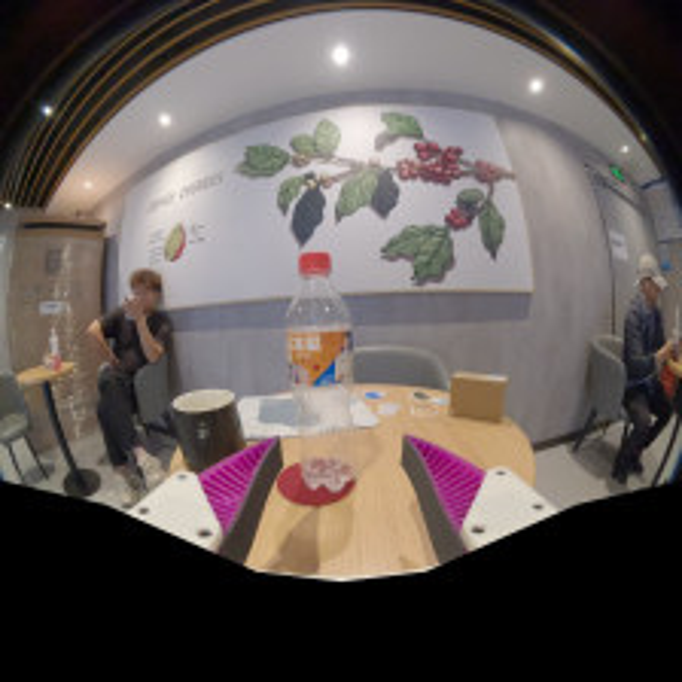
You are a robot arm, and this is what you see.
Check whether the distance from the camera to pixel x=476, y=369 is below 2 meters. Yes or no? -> Yes
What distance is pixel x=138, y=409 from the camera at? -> About 1.24 meters
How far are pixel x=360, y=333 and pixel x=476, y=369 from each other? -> About 0.68 meters
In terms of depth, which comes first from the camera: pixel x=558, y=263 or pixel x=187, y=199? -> Pixel x=558, y=263
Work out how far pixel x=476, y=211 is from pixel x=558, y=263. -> About 0.65 meters
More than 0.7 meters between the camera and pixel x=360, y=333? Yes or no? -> Yes
